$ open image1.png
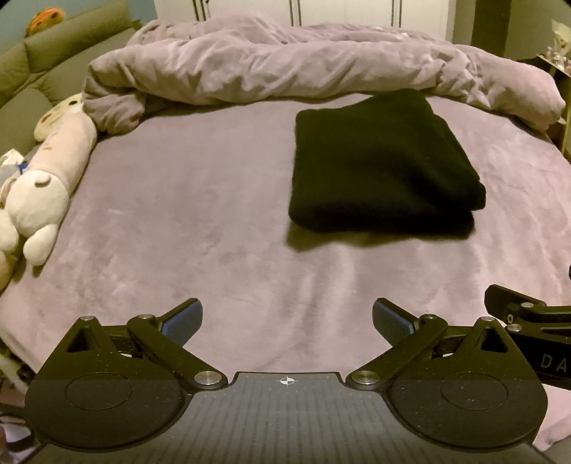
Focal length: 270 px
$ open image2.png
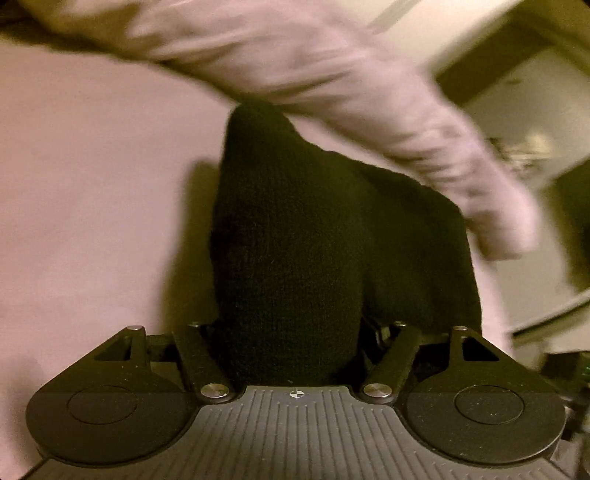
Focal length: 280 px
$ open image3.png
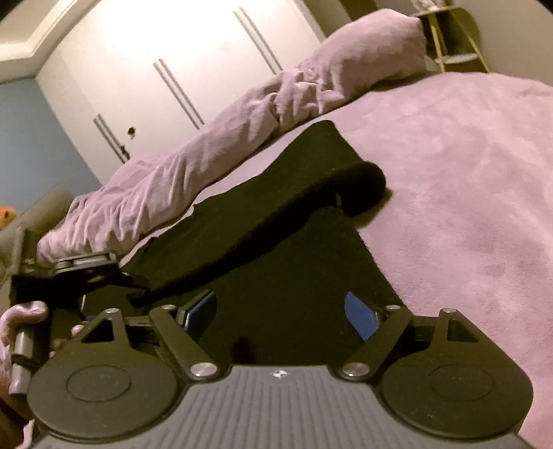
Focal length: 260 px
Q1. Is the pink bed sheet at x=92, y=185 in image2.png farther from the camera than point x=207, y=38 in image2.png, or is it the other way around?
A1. Probably point x=207, y=38 in image2.png.

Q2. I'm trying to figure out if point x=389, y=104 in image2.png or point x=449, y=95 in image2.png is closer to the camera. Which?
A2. Closer: point x=389, y=104 in image2.png

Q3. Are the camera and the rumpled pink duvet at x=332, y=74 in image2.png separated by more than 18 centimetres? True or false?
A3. True

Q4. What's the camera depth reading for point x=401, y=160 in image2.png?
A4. Its depth is about 51.0 centimetres.

